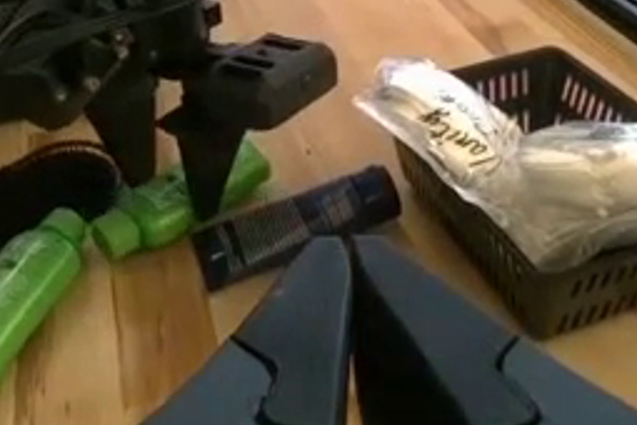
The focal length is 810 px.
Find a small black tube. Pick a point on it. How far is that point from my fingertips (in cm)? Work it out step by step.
Where the fingertips would meet: at (359, 263), depth: about 10.9 cm
Small black tube: at (246, 246), depth: about 39.2 cm
Ahead = object depth - fingertip depth = 39.2 - 10.9 = 28.3 cm
Right of the fingertips: about -2.7 cm
Down from the fingertips: about 4.0 cm
Distance = sqrt(ahead^2 + right^2 + down^2) = sqrt(28.3^2 + (-2.7)^2 + 4.0^2) = 28.7 cm
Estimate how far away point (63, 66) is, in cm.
32.3
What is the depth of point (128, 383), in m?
0.34
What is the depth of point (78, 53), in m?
0.32
